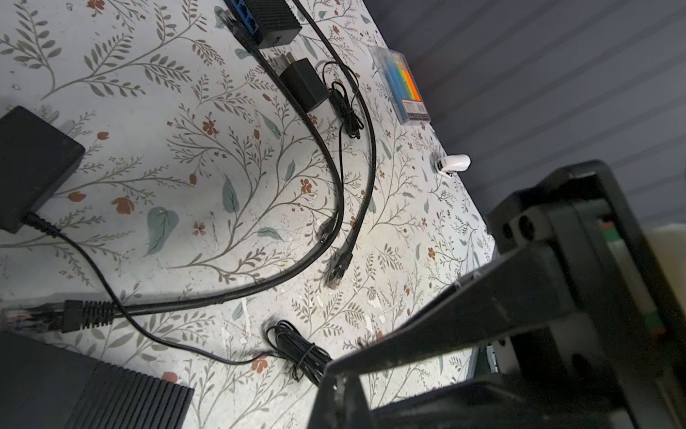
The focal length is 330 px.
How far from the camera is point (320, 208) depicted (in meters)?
0.344

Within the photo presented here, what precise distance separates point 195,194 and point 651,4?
66.7 cm

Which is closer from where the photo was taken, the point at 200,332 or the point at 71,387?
the point at 71,387

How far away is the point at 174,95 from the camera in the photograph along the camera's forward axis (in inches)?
10.31

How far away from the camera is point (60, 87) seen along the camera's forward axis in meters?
0.205

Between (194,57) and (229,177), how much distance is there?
4.29 inches

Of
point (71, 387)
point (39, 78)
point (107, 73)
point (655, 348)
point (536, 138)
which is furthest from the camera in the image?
point (536, 138)

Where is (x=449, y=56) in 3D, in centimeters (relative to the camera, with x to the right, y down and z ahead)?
(20.7, -28.8, 63.1)

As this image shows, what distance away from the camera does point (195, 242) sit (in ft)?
0.775

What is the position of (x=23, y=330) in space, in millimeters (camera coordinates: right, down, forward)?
(-153, 52, 156)

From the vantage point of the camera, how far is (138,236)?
21.0 cm

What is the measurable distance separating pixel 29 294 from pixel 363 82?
458 millimetres

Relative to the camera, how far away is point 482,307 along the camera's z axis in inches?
3.87

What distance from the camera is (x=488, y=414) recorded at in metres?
0.092

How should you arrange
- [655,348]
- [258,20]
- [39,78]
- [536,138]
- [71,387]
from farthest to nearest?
[536,138] → [258,20] → [39,78] → [71,387] → [655,348]

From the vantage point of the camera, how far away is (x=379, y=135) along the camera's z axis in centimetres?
49.2

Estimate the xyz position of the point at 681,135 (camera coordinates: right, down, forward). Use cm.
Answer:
(53.7, -11.7, 52.2)

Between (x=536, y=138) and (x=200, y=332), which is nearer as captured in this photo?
(x=200, y=332)

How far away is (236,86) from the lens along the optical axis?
0.315 meters

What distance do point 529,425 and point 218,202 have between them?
236mm

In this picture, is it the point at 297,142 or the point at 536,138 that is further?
the point at 536,138

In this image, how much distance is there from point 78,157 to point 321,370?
210 millimetres

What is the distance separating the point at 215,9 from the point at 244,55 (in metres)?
0.050
